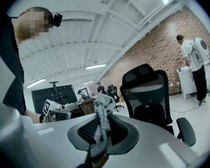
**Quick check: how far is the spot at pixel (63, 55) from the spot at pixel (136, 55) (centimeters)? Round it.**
307 cm.

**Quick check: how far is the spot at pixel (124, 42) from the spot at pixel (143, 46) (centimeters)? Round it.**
102 cm.

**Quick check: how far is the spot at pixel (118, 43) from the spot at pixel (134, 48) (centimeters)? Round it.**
80 cm.

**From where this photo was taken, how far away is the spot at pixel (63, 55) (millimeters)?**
1748 mm.

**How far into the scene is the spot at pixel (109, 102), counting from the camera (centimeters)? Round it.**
10 cm.

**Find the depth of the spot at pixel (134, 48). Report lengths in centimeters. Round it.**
210 cm.

